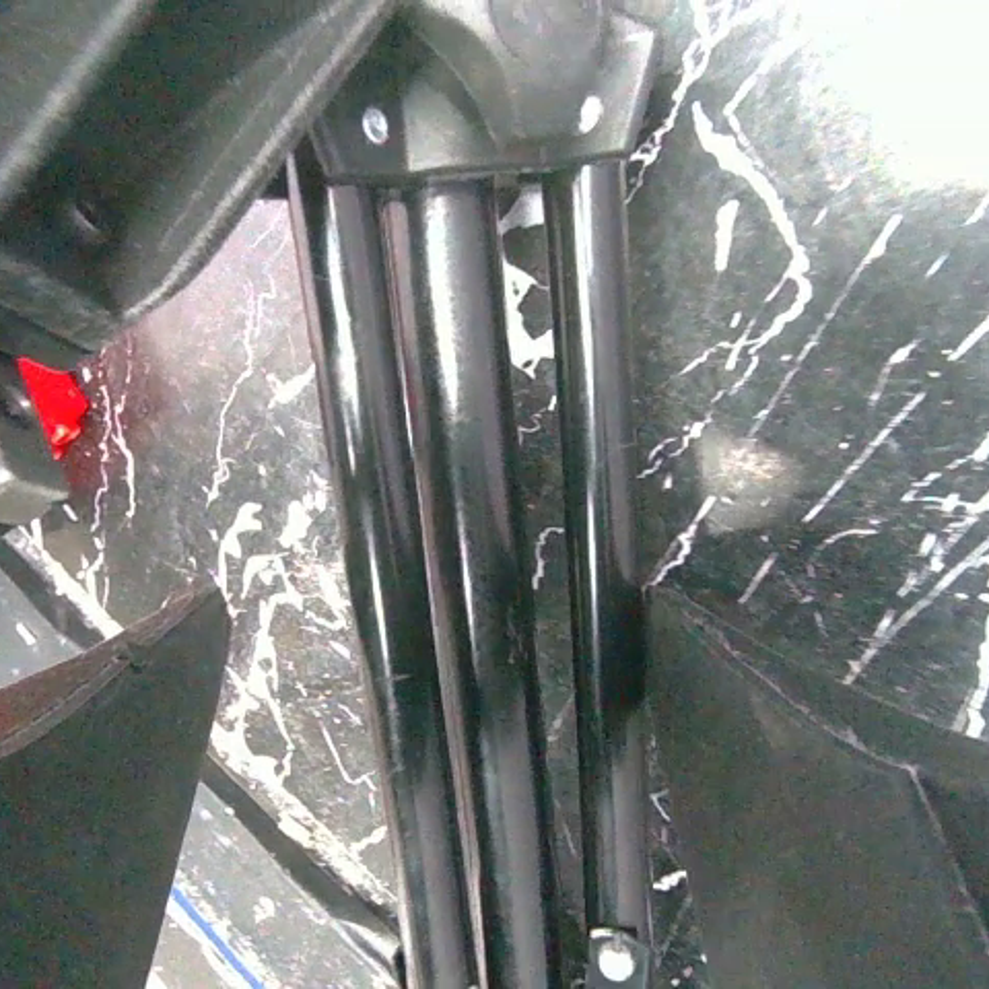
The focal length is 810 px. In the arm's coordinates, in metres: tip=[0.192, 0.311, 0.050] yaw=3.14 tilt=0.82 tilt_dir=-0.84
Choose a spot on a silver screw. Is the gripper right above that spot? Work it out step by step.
Silver screw: at (371, 122)
Going straight down, the gripper lands at: (431, 610)
Offset right in the picture: about 0.003 m
Offset up in the picture: about 0.080 m
Picture right, in the arm's axes = (cos(yaw), sin(yaw)) = (cos(3.14), sin(3.14)) = (-1.000, 0.002)
Picture up, in the arm's axes = (-sin(yaw), cos(yaw)) = (-0.002, -1.000)
Move = offset right * picture right + offset up * picture up = 0.003 * (-1.000, 0.002) + 0.080 * (-0.002, -1.000) = (-0.003, -0.080) m
New position = tip + move = (0.192, 0.311) + (-0.003, -0.080) = (0.189, 0.231) m
Length of the move = sqrt((-0.003)^2 + (-0.080)^2) = 0.080 m
Lined up (within 0.02 m)? 0.080 >= 0.02, so no
